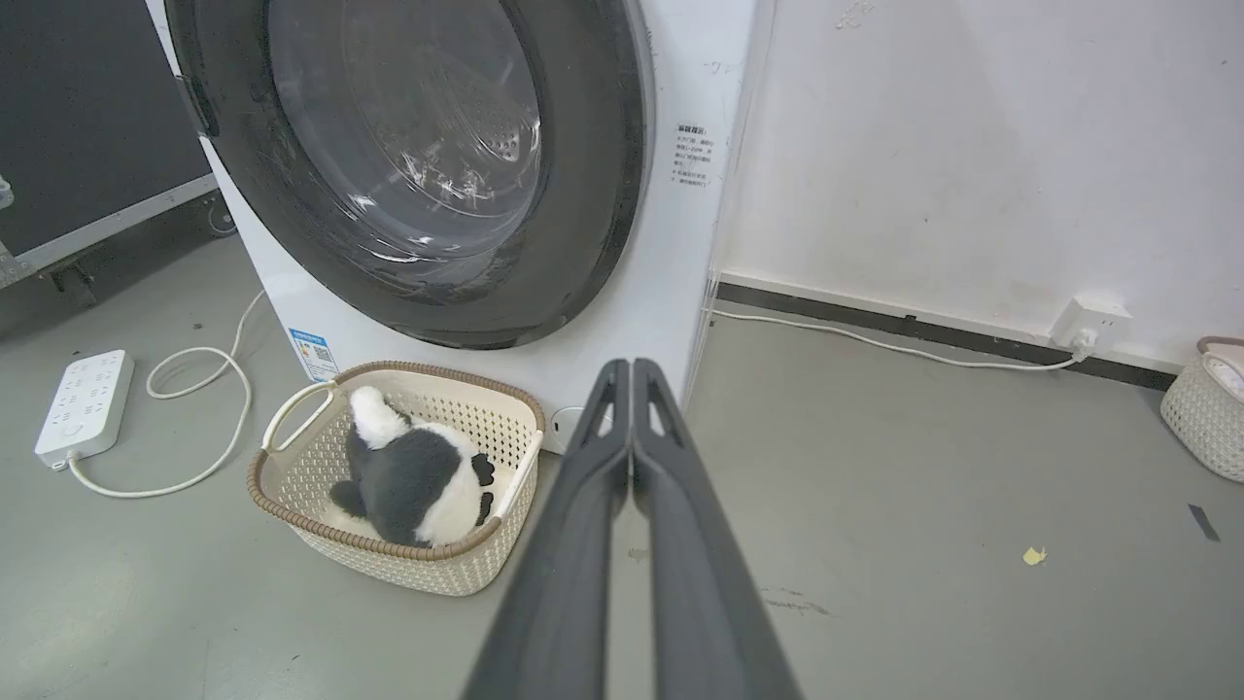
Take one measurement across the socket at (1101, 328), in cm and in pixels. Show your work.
Physical size ~ 11.4 cm
Edge pixels: (1061, 317), (1125, 335)
Size in pixels = sqrt((1125 - 1061)**2 + (335 - 317)**2) = 66 px
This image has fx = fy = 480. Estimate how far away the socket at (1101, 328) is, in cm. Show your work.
Distance = focal length * physical size / size in pixels = 480 * 11.4 / 66 = 82.9 cm
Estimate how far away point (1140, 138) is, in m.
0.691
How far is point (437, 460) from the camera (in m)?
0.572
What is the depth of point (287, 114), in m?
0.491
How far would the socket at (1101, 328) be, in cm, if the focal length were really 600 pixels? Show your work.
Distance = focal length * physical size / size in pixels = 600 * 11.4 / 66 = 103.6 cm
